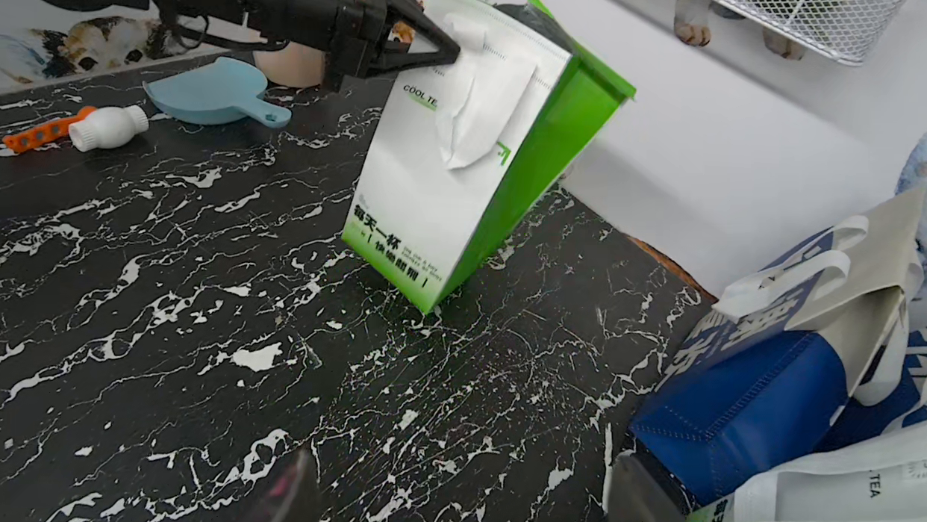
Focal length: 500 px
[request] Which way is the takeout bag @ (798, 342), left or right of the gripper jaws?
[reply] right
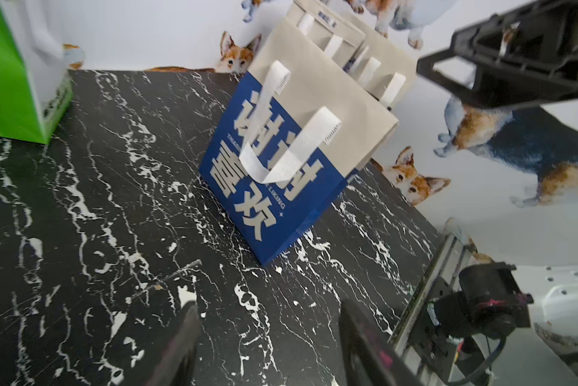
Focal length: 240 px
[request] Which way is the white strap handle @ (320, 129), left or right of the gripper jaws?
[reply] right
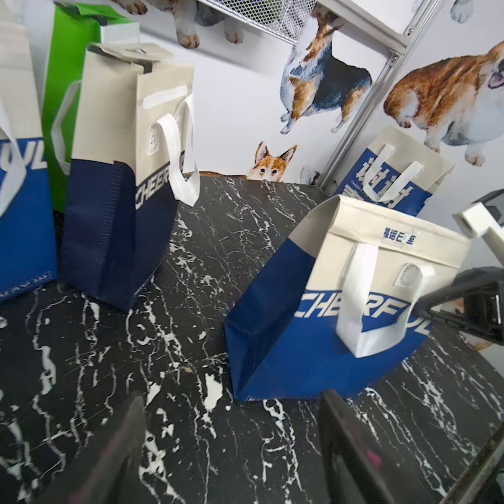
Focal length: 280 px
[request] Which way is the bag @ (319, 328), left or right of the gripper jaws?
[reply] right
